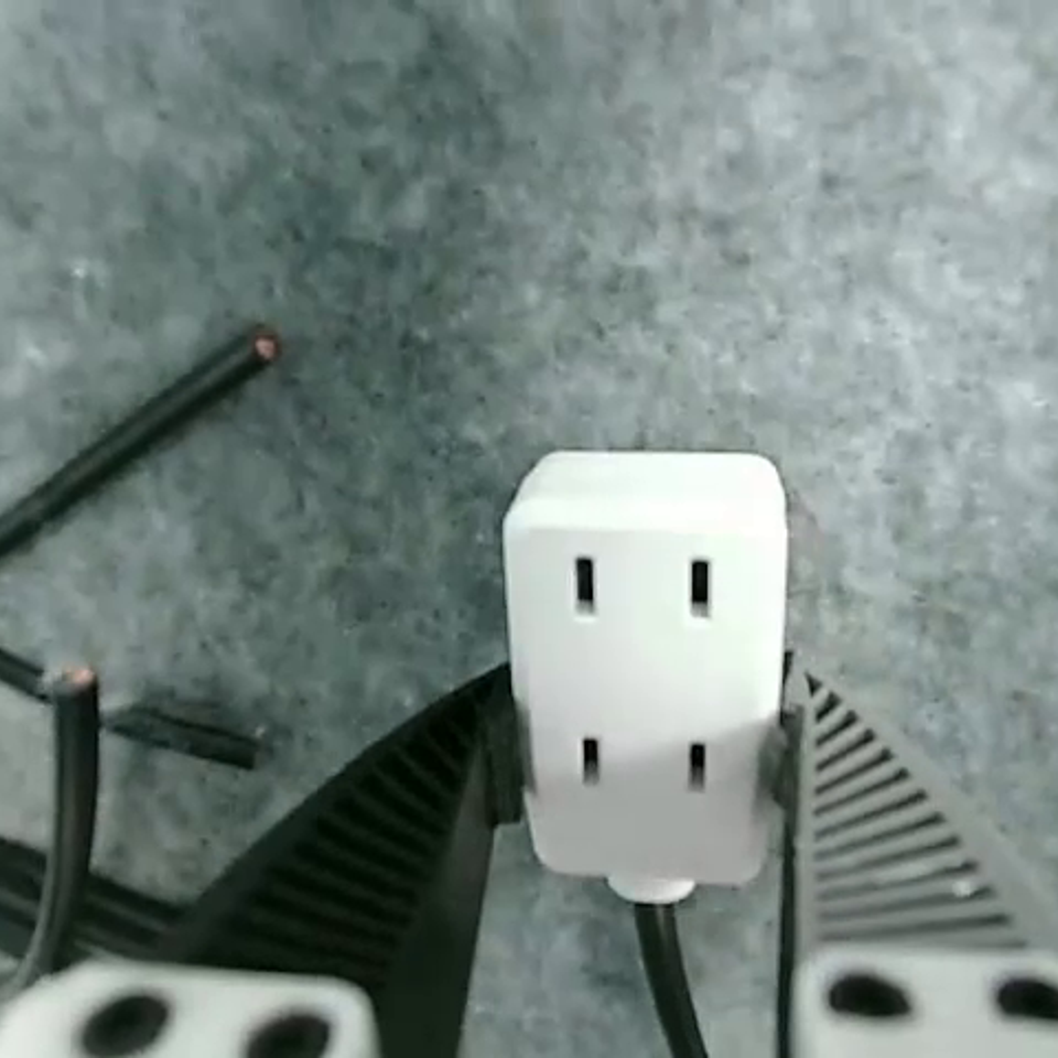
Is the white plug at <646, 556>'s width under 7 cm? yes
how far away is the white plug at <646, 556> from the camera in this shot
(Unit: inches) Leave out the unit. 4.0
